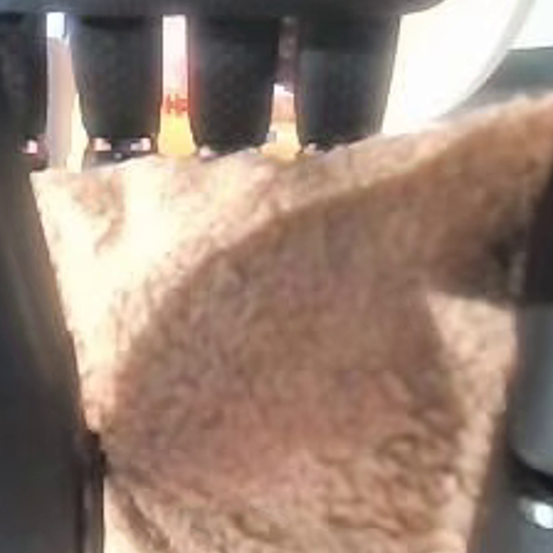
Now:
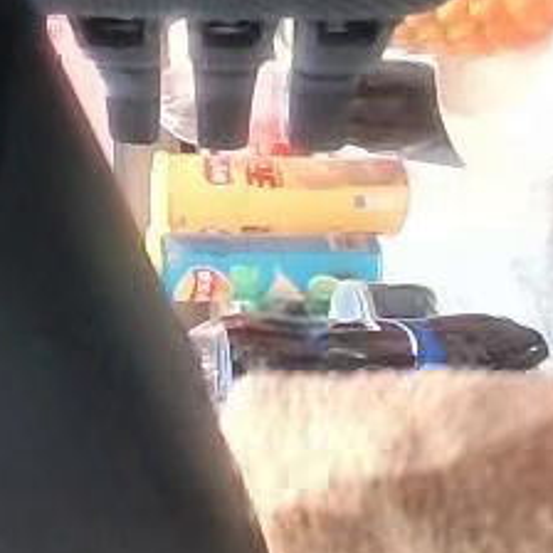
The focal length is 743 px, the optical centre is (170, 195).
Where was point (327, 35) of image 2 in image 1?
on the gripper
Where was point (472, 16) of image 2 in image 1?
out of view
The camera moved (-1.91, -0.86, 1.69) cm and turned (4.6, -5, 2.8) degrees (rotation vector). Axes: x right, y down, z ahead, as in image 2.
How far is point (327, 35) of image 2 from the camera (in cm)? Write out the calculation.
In image 1: it moves with the camera, so can't triangulate
Estimated depth: about 12.6 cm
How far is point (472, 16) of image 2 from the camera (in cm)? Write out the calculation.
In image 1: out of view, so can't triangulate
Estimated depth: about 43.9 cm
